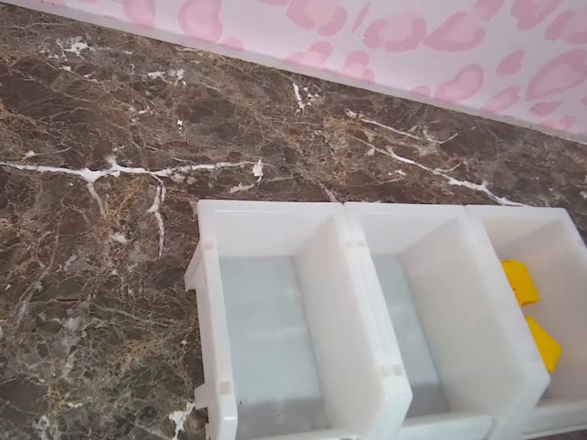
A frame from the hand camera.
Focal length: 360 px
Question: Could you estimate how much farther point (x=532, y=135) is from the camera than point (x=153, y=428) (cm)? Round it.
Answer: 39 centimetres.

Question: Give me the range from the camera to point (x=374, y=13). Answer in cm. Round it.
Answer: 50 centimetres.

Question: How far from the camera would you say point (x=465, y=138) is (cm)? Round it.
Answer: 57 centimetres.

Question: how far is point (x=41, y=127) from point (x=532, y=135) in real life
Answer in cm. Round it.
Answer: 66 centimetres.

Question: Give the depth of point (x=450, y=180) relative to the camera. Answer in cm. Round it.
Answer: 52 centimetres.

